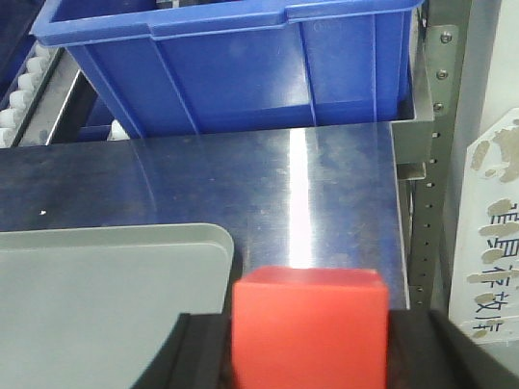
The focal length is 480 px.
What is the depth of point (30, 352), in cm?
37.1
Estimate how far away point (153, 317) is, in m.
0.370
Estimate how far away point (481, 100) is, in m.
0.729
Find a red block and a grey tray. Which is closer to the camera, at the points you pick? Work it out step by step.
Red block: at (309, 327), depth ≈ 10.1 cm
Grey tray: at (92, 300), depth ≈ 39.2 cm
Compare the depths: 10.1 < 39.2
Closer to the camera: red block
